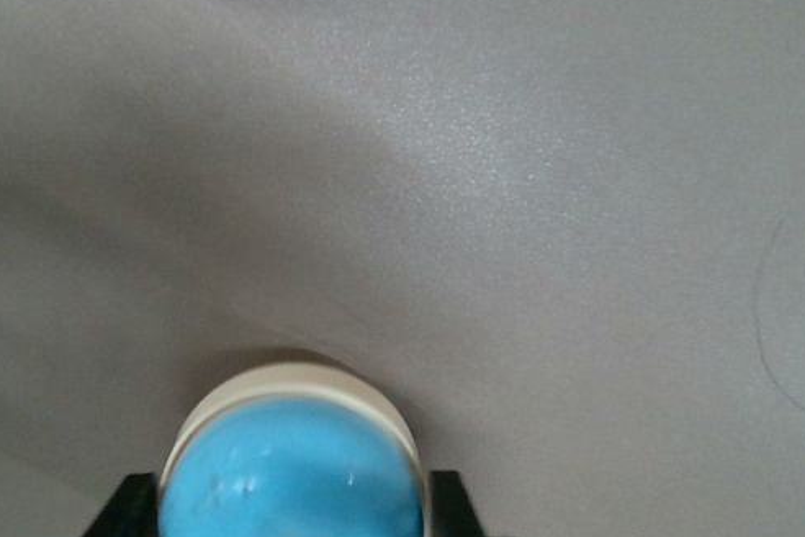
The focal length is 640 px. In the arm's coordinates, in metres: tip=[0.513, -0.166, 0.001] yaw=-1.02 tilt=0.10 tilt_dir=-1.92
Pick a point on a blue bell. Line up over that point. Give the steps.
Blue bell: at (292, 509)
Where the gripper would land: (292, 496)
Error right in the picture ~ 0.000 m
Error up in the picture ~ 0.020 m (measured parallel to the ground, though from here the point appears below the landing spot)
Picture right, in the arm's axes = (cos(yaw), sin(yaw)) = (cos(-1.02), sin(-1.02)) = (0.523, -0.852)
Picture up, in the arm's axes = (-sin(yaw), cos(yaw)) = (0.852, 0.523)
Move = error right * picture right + error up * picture up = 0.000 * (0.523, -0.852) + 0.020 * (0.852, 0.523) = (0.017, 0.010) m
Goal = tip + move = (0.513, -0.166) + (0.017, 0.010) = (0.530, -0.156) m
Distance to move = sqrt(0.017**2 + 0.010**2) = 0.01972 m
Lined up to begin with (within 0.02 m)? 0.01972 < 0.02, so yes
